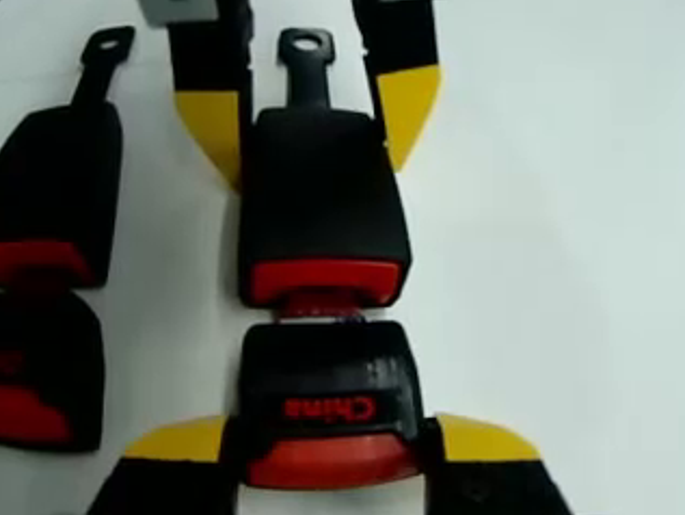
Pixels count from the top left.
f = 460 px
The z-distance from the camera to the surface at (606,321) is 160mm.
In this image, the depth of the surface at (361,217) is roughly 135mm.
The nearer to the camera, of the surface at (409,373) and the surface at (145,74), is the surface at (409,373).
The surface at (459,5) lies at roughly 256mm from the camera.
